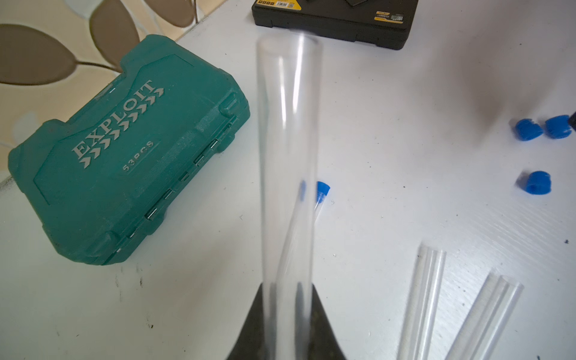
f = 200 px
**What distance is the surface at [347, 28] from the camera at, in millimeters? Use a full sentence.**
The surface at [347, 28] is at a depth of 297 mm.

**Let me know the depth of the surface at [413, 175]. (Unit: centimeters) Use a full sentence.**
The distance between the lens and the surface at [413, 175] is 22.6 cm.

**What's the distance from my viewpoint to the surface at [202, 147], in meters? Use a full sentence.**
Relative to the camera, the surface at [202, 147] sits at a depth of 0.227 m.

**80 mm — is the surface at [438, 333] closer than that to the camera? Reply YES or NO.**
NO

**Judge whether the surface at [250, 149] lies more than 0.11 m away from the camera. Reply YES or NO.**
YES

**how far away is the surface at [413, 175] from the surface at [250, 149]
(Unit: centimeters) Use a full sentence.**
A straight line from the surface at [250, 149] to the surface at [413, 175] would be 19.5 cm long.

